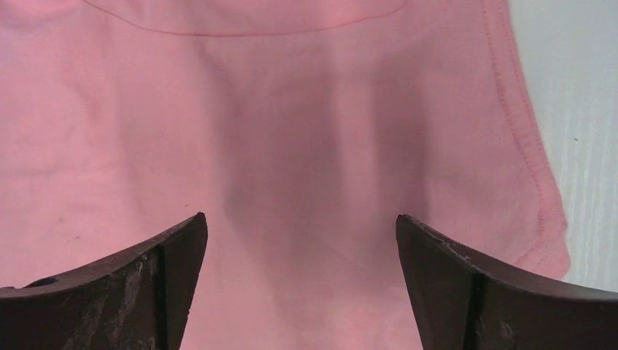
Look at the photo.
Compare the depth of the point at (x=48, y=265) and the point at (x=428, y=324). Which is farther? Answer in a sentence.
Between the point at (x=48, y=265) and the point at (x=428, y=324), the more distant from the lens is the point at (x=48, y=265).
Compare the depth of the point at (x=218, y=141) and the point at (x=414, y=274). Which is farther? Answer in a sentence.
Between the point at (x=218, y=141) and the point at (x=414, y=274), the more distant from the lens is the point at (x=218, y=141).
I'd like the distance from the camera to the point at (x=62, y=251). Roughly is fine. Answer in a sentence.
The camera depth at the point at (x=62, y=251) is 0.18 metres.
I want to know how far the point at (x=428, y=324) is from the point at (x=414, y=274). Roughly is fine. Answer in a sentence.
The distance of the point at (x=428, y=324) from the point at (x=414, y=274) is about 0.02 metres.
